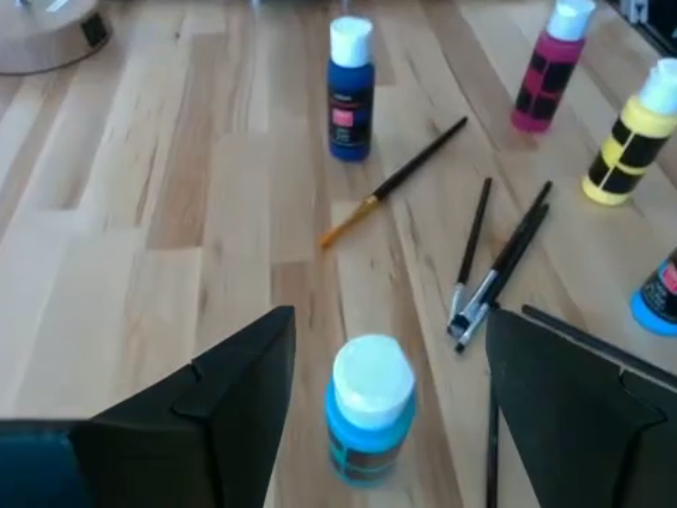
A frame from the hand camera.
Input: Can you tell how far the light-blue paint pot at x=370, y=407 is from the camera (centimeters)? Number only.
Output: 14.3
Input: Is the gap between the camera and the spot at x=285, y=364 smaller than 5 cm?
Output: nope
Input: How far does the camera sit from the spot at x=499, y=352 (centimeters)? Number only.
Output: 9.8
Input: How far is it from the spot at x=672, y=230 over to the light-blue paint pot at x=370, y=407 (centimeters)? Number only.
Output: 28.7
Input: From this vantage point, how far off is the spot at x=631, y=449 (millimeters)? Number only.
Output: 59
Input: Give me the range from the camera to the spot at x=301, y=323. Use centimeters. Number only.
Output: 27.0
